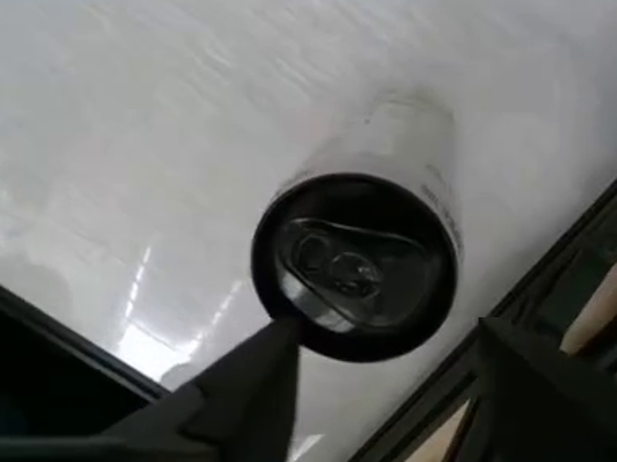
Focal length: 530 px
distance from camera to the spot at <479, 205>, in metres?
0.26 m

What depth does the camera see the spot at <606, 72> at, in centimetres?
23 cm

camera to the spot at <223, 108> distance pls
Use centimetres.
28 cm

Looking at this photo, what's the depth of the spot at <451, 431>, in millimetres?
320 mm

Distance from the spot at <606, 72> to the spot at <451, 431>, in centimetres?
22 cm

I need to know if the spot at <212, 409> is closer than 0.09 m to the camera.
yes

